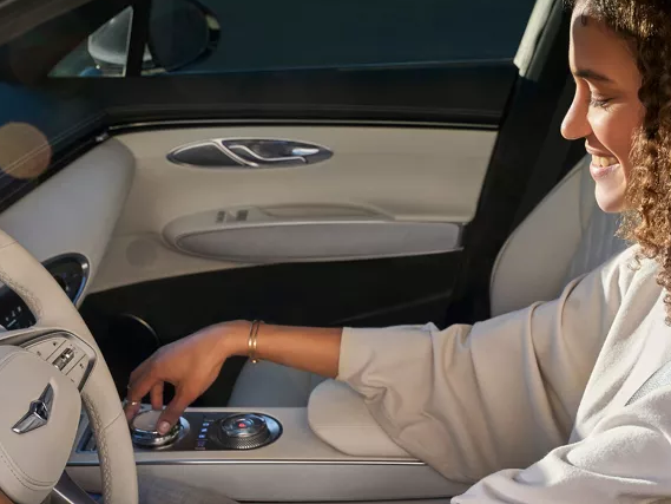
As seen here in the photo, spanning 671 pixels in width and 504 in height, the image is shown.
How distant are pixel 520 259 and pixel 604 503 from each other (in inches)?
38.5

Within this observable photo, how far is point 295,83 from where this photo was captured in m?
2.35

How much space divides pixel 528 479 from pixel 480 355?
48 centimetres

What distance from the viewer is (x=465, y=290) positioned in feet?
7.61

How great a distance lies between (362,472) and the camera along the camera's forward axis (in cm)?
155

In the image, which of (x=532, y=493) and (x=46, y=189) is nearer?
(x=532, y=493)

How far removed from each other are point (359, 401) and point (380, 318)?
83 centimetres

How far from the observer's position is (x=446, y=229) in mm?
2397

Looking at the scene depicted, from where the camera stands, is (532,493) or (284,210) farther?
(284,210)

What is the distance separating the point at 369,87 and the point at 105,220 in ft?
2.42

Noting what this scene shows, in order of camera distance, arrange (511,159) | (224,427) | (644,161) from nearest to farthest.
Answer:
1. (644,161)
2. (224,427)
3. (511,159)

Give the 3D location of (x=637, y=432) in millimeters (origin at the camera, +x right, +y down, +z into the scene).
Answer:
(308, 184, 1066)

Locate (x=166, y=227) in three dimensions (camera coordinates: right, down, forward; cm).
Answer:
(-38, -6, 237)

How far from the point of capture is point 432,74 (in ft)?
7.90

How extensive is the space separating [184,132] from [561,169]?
81 cm

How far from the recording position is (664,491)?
1.03 metres

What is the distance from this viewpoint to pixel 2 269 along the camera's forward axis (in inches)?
45.8

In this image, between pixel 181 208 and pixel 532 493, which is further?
pixel 181 208

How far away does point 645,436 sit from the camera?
1.06 metres

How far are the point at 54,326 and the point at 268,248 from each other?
119 centimetres

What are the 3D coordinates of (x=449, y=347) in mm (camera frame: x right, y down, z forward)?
(179, 150, 1639)

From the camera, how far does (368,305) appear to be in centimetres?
246

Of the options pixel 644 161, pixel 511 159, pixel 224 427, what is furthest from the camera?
pixel 511 159
